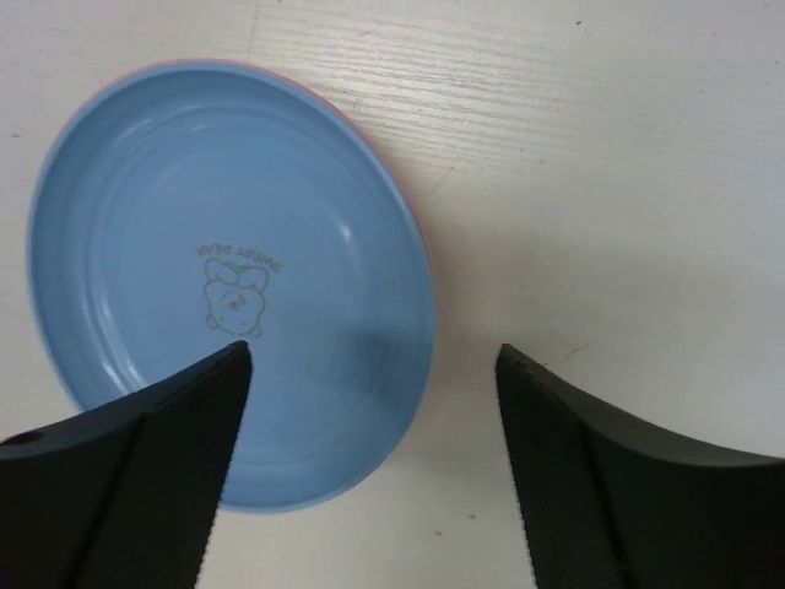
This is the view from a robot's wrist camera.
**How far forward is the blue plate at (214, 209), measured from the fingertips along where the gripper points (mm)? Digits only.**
99

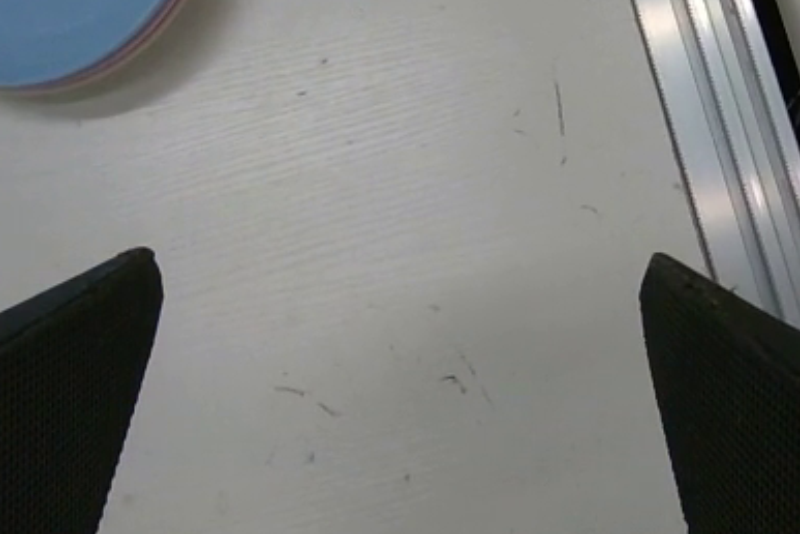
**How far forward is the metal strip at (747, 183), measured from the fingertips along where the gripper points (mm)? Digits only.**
204

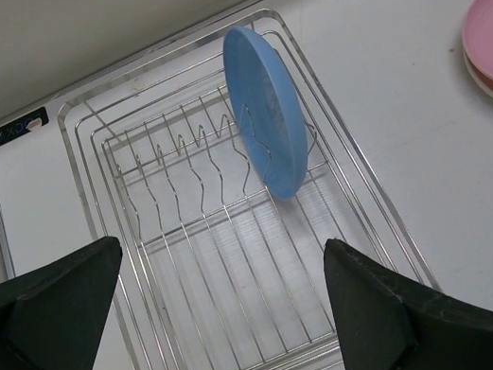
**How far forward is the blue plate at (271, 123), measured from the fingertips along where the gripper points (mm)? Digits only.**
277

